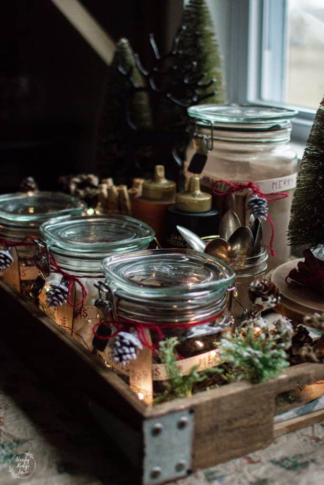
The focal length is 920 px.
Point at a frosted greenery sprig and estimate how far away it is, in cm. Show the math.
Location: (257, 349)
Edges: (219, 354), (290, 344)
Apparent size = sqrt((290 - 219)^2 + (354 - 344)^2) = 72 px
True size: about 6.1 cm
Distance = focal length * true size / apparent size = 920 * 6.1 / 72 = 77.9 cm
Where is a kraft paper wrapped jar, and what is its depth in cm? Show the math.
Location: (246, 161)
Edges: (214, 104), (290, 253)
Apparent size = sqrt((290 - 214)^2 + (253 - 104)^2) = 167 px
True size: about 18.6 cm
Distance = focal length * true size / apparent size = 920 * 18.6 / 167 = 102.5 cm
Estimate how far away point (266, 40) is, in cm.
137.8
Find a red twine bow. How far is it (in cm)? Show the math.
Location: (143, 327)
Edges: (93, 331), (221, 313)
Apparent size = sqrt((221 - 93)^2 + (331 - 313)^2) = 129 px
True size: about 11.1 cm
Distance = focal length * true size / apparent size = 920 * 11.1 / 129 = 79.2 cm
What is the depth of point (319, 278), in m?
0.871
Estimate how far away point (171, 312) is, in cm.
78.6
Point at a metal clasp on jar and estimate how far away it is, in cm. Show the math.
Location: (107, 302)
Edges: (102, 281), (113, 319)
Apparent size = sqrt((113 - 102)^2 + (319 - 281)^2) = 40 px
True size: about 3.5 cm
Distance = focal length * true size / apparent size = 920 * 3.5 / 40 = 80.5 cm
